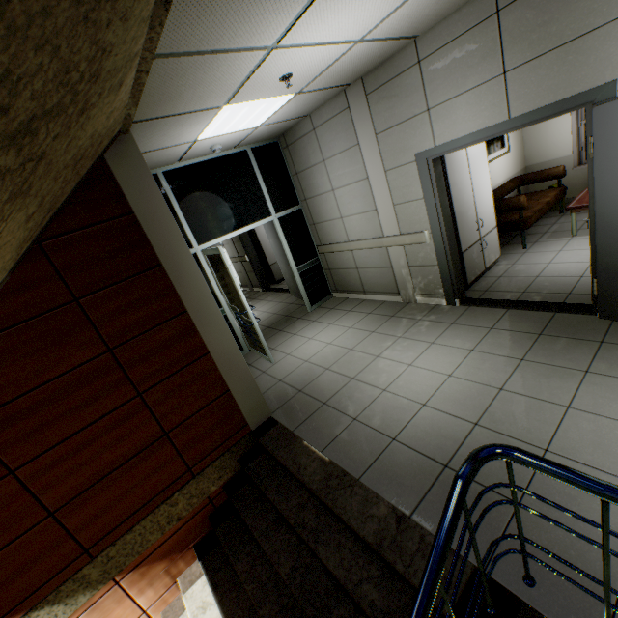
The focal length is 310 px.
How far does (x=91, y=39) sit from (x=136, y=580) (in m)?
4.20

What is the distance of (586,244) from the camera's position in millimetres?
4879

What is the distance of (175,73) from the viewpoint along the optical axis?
2180 mm

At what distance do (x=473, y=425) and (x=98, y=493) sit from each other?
337cm

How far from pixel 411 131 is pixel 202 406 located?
161 inches

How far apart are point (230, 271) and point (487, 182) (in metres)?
4.25

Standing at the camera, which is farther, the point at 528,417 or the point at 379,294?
the point at 379,294

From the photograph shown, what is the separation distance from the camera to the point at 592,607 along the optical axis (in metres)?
1.50

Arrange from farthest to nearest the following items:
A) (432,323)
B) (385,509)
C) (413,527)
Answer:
(432,323) → (385,509) → (413,527)

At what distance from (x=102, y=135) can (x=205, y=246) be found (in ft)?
9.90

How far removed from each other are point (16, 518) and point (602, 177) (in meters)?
5.66

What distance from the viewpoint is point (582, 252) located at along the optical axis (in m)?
4.70

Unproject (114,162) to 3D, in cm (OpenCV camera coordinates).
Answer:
(-165, -124, 262)

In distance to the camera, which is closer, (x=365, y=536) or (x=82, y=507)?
(x=365, y=536)

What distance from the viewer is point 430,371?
11.4 feet

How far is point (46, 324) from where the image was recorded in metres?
2.47

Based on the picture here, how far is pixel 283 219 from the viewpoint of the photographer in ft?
19.5

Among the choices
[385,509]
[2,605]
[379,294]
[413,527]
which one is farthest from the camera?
[379,294]

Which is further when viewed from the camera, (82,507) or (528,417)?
(82,507)

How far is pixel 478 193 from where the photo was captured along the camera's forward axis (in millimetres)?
4781

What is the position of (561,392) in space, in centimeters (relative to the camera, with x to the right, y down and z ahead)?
(216, 71, 264)

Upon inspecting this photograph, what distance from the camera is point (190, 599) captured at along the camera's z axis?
3029mm

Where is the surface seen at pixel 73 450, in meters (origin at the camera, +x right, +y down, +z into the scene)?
(-2.01, 1.21, 2.64)
